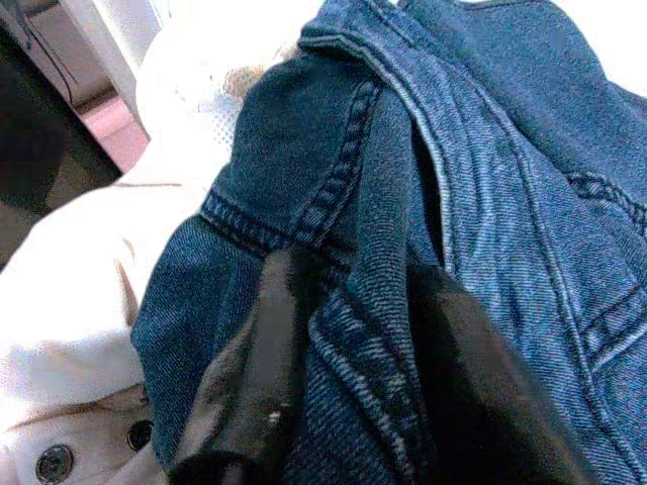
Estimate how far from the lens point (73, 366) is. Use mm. approx. 133 mm
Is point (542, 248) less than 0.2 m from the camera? yes
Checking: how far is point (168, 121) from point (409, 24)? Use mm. approx. 113 mm
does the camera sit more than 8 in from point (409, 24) no
